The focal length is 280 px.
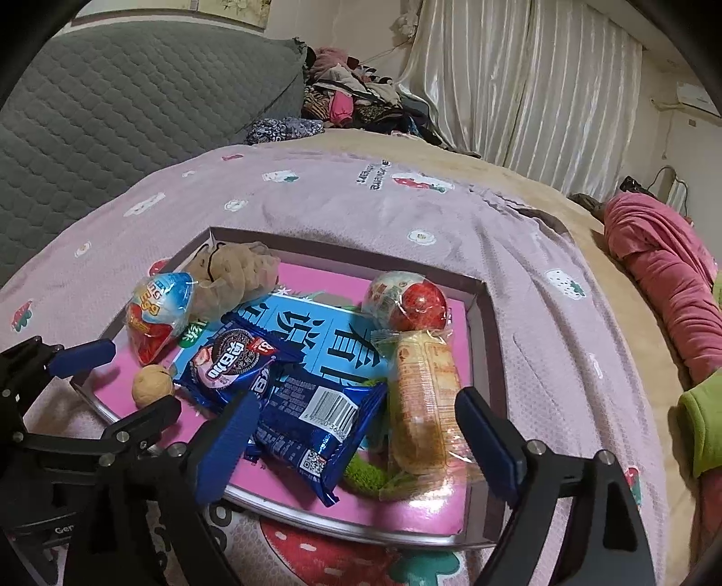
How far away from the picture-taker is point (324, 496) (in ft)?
0.353

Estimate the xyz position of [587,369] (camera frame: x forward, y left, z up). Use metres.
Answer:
(0.208, -0.234, -0.056)

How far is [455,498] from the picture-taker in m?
0.133

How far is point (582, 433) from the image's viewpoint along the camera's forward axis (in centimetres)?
16.0

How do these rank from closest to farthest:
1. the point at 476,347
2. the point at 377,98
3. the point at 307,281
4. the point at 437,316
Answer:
the point at 437,316, the point at 476,347, the point at 307,281, the point at 377,98

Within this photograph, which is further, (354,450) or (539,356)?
(539,356)

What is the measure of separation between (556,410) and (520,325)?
97 mm

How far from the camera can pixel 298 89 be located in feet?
3.611

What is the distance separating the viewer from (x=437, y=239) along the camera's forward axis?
1.117ft

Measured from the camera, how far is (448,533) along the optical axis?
116mm

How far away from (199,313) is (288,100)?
140.3cm

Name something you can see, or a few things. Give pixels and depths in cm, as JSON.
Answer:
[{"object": "shallow pink-lined tray", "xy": [479, 316], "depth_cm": 23.7}]

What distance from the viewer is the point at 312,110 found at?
1189 mm

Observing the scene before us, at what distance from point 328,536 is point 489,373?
0.158 meters

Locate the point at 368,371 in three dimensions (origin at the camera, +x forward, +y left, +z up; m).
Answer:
(0.199, -0.008, -0.041)

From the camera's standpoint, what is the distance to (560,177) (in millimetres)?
1793

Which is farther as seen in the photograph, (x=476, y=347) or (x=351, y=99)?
(x=351, y=99)

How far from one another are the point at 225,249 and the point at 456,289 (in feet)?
0.708
